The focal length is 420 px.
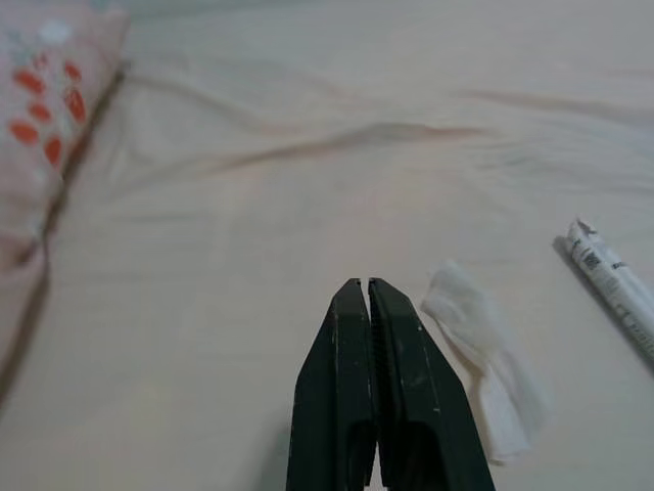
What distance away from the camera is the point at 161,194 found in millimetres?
321

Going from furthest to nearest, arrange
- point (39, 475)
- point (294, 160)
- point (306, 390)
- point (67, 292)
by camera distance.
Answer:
point (294, 160)
point (67, 292)
point (39, 475)
point (306, 390)

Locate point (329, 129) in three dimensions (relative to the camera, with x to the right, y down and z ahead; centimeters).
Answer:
(0.0, -9.5, 36.2)

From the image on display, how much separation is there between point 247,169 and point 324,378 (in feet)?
0.924

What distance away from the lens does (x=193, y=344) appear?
0.755ft

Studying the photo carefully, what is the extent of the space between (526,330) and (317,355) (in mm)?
178

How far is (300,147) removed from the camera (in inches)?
13.70

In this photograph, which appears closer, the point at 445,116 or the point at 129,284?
the point at 129,284

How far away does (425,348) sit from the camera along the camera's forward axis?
78 millimetres

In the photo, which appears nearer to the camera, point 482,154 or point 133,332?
point 133,332

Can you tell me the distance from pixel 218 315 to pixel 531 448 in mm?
173

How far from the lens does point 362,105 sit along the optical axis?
0.383 metres

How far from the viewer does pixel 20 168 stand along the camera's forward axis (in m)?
0.267

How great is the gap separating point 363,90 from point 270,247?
0.680 feet

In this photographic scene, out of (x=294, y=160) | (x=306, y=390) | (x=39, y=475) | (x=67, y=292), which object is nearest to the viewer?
(x=306, y=390)

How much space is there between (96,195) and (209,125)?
4.60 inches

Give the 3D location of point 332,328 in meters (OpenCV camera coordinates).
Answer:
(0.001, 0.018, 0.084)

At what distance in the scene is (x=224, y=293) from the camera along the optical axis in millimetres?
253

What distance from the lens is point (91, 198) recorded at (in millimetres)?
323

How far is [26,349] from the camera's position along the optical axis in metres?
0.230

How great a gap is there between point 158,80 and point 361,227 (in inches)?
12.61

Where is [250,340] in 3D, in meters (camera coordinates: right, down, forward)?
(-0.044, 0.057, 0.230)
